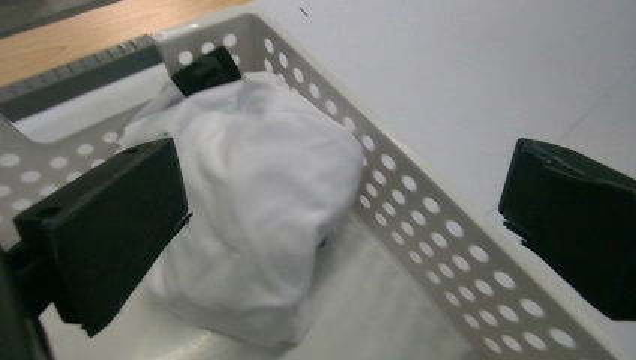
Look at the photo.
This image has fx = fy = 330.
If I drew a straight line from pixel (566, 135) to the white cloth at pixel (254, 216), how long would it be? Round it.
About 29 cm apart.
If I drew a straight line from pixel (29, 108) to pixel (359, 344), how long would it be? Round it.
About 21 cm apart.
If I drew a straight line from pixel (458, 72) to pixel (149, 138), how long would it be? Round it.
About 28 cm apart.
